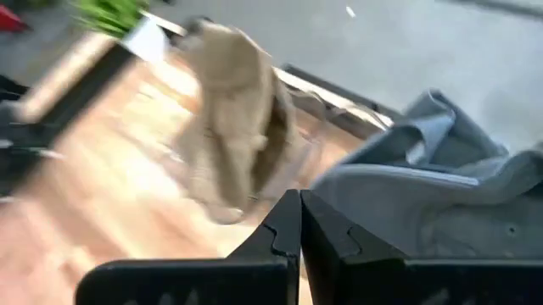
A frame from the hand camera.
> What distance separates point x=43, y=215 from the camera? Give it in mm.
458 mm.
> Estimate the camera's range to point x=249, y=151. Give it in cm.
The camera is 27.8 cm from point x=249, y=151.
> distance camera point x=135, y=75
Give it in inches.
That's 21.2 in.
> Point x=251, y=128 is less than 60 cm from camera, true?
yes
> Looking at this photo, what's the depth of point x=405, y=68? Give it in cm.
126.1 cm, roughly.
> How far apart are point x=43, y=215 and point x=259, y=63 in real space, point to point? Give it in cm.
~46.5 cm
